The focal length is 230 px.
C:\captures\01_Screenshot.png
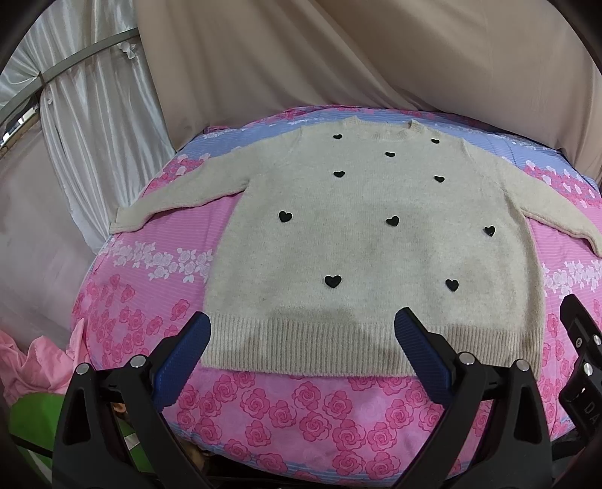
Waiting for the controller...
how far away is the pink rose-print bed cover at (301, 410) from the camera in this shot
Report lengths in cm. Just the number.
19.8
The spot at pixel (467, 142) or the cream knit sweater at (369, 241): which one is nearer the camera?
cream knit sweater at (369, 241)
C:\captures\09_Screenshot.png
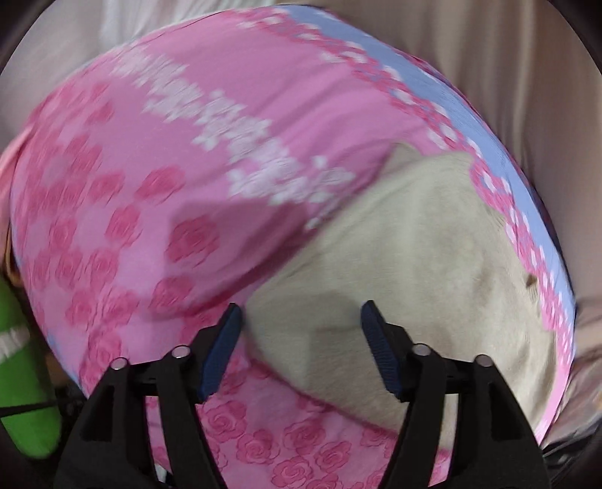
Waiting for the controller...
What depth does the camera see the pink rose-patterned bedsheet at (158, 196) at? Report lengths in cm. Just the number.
14.3
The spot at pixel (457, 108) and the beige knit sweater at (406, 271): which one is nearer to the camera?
beige knit sweater at (406, 271)
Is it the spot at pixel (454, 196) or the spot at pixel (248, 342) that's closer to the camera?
spot at pixel (248, 342)
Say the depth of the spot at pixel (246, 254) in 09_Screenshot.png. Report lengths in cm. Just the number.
14.6
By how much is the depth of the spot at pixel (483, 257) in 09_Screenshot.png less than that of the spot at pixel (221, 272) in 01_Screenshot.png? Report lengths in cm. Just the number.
13.2
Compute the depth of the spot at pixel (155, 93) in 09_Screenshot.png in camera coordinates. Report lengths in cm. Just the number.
16.9
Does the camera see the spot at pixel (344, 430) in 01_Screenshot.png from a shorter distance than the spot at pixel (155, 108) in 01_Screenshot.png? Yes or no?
yes
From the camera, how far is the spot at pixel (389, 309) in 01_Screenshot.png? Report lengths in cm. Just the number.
24.0
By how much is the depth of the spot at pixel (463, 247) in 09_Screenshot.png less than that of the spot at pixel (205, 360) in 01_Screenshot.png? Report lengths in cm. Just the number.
7.3
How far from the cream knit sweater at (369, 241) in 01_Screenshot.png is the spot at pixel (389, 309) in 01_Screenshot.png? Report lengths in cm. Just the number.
9.7
